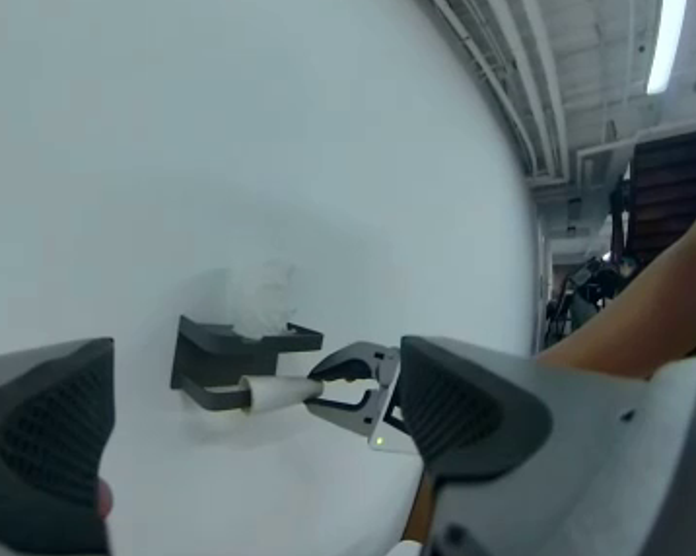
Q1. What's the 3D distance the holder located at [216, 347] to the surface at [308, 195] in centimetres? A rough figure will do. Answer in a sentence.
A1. The 3D distance between the holder located at [216, 347] and the surface at [308, 195] comes to 29 cm.

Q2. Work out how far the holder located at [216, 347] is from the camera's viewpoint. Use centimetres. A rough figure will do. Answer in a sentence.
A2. The holder located at [216, 347] is at a depth of 28 cm.

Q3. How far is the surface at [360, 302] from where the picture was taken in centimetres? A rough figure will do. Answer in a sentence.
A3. The distance between the lens and the surface at [360, 302] is 59 cm.

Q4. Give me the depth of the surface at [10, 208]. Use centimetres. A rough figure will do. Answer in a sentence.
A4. The camera is separated from the surface at [10, 208] by 15 cm.

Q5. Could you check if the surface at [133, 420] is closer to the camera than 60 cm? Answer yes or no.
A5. Yes

